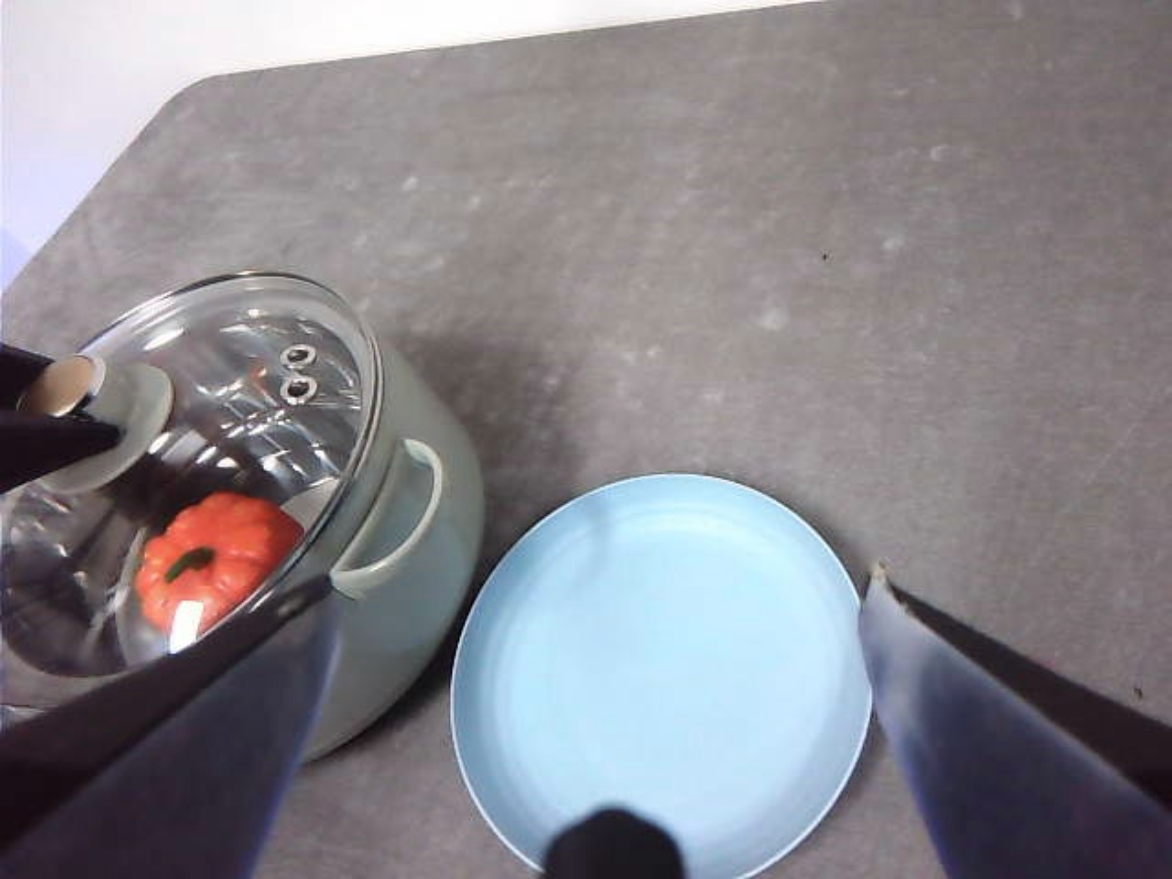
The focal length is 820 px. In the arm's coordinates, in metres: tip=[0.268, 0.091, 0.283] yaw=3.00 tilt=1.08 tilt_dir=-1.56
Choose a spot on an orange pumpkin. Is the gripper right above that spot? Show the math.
Orange pumpkin: at (217, 557)
Where the gripper would land: below the picture
Error right in the picture ≈ -0.232 m
Error up in the picture ≈ 0.138 m
Picture right, in the arm's axes = (cos(yaw), sin(yaw)) = (cos(3.00), sin(3.00)) = (-0.990, 0.141)
Picture up, in the arm's axes = (-sin(yaw), cos(yaw)) = (-0.141, -0.990)
Move = error right × picture right + error up × picture up = -0.232 × (-0.990, 0.141) + 0.138 × (-0.141, -0.990) = (0.210, -0.169) m
Target = tip + move = (0.268, 0.091) + (0.210, -0.169) = (0.478, -0.078) m
Distance to move = √(0.210² + (-0.169)²) = 0.270 m
Lined up (within 0.02 m)? 0.270 ≥ 0.02, so no
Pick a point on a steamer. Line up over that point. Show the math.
Steamer: at (429, 530)
Where the gripper would land: below the picture
Error right in the picture ≈ -0.114 m
Error up in the picture ≈ 0.123 m
Picture right, in the arm's axes = (cos(yaw), sin(yaw)) = (cos(3.00), sin(3.00)) = (-0.990, 0.141)
Picture up, in the arm's axes = (-sin(yaw), cos(yaw)) = (-0.141, -0.990)
Move = error right × picture right + error up × picture up = -0.114 × (-0.990, 0.141) + 0.123 × (-0.141, -0.990) = (0.096, -0.138) m
Target = tip + move = (0.268, 0.091) + (0.096, -0.138) = (0.364, -0.047) m
Distance to move = √(0.096² + (-0.138)²) = 0.168 m
Already lined up (within 0.02 m)? 0.168 ≥ 0.02, so no
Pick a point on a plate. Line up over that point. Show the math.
Plate: at (661, 770)
Where the gripper would land: below the picture
Error right in the picture ≈ -0.041 m
Error up in the picture ≈ 0.057 m
Picture right, in the arm's axes = (cos(yaw), sin(yaw)) = (cos(3.00), sin(3.00)) = (-0.990, 0.141)
Picture up, in the arm's axes = (-sin(yaw), cos(yaw)) = (-0.141, -0.990)
Move = error right × picture right + error up × picture up = -0.041 × (-0.990, 0.141) + 0.057 × (-0.141, -0.990) = (0.033, -0.062) m
Target = tip + move = (0.268, 0.091) + (0.033, -0.062) = (0.301, 0.029) m
Distance to move = √(0.033² + (-0.062)²) = 0.070 m
Already lined up (within 0.02 m)? 0.070 ≥ 0.02, so no
